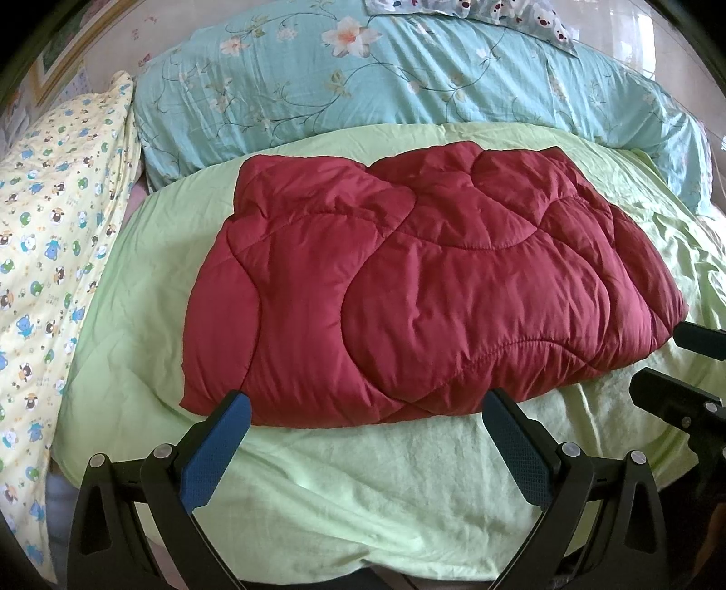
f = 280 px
| closer to camera (pixel column 403, row 446 vs pixel column 222, row 442) | pixel column 222, row 442 |
| pixel column 156, row 321 distance to camera | 37.8 cm |
| pixel column 380, row 519 depth | 20.8 cm |
| pixel column 206, row 131 depth estimate | 60.3 cm |
| point-to-point distance pixel column 209, row 100–pixel column 222, row 442 | 82.4 cm |
| pixel column 201, row 187 depth from viewpoint | 60.2 cm |
| pixel column 209, row 100 distance from lens | 53.4 cm |
| range pixel column 201, row 187 to pixel column 380, row 519 | 76.3 cm |
